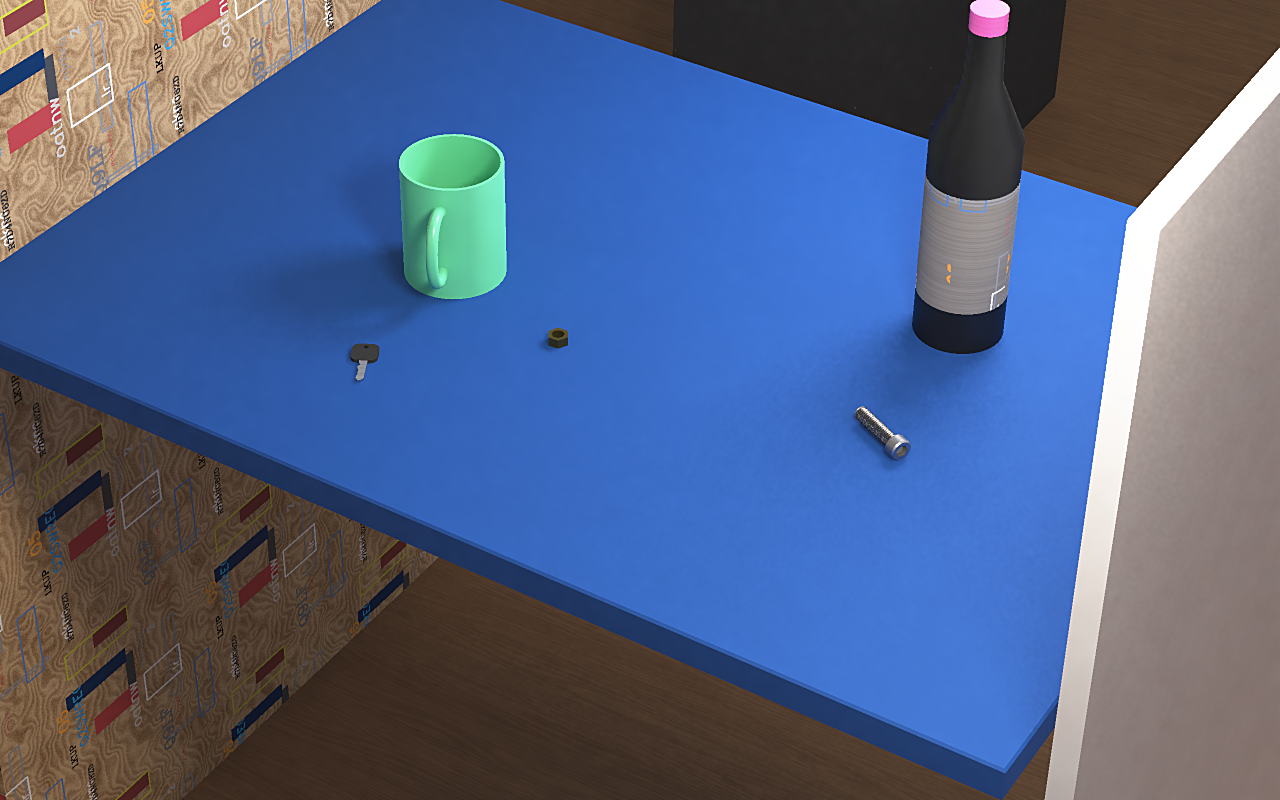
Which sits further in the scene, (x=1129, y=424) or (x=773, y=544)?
(x=773, y=544)

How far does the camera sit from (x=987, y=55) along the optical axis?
211.7 centimetres

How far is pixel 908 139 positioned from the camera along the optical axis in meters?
2.52

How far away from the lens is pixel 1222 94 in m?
4.08

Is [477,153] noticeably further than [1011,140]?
Yes

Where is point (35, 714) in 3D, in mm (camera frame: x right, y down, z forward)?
(-576, 299, 2619)

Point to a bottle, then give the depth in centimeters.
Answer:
[970, 199], 216.9 centimeters

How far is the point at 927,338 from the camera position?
2.27 metres

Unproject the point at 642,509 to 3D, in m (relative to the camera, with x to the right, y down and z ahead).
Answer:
(0.002, 0.083, 2.096)

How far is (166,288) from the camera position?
232.1 centimetres

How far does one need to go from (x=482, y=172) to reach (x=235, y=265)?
22.7 cm

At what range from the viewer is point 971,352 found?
2.26m

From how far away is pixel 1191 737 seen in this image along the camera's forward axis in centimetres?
210.0

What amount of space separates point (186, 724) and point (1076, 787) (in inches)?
50.38

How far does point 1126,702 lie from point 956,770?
0.414 ft

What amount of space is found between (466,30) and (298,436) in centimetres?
65.1

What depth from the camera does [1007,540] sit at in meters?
2.07

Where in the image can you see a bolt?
(884, 434)

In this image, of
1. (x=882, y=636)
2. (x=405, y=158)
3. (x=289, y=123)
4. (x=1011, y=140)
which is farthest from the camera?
(x=289, y=123)
